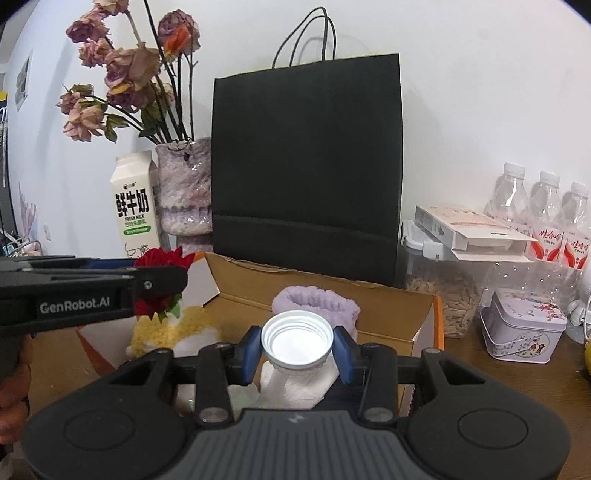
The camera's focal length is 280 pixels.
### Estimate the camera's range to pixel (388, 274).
~30.3 cm

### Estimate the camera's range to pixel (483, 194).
~33.4 cm

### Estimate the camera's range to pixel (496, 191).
~31.4 cm

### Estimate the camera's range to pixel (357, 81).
~25.8 cm

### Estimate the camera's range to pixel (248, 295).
~39.0 cm

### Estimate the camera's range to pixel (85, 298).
~8.7 cm

